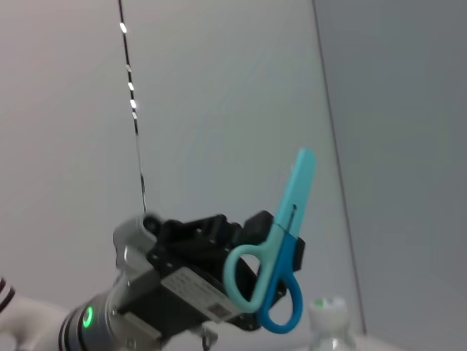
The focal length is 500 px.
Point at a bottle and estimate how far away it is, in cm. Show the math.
Pixel: (328, 313)
Edges: (311, 324), (349, 324)
Span in pixels = 349 - 311 = 38 px
True span ≈ 3.1 cm
Distance from the camera = focal length × true span / span in pixels = 500 × 3.1 / 38 = 40.8 cm
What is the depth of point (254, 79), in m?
0.907
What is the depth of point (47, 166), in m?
0.779
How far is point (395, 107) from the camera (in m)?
0.754
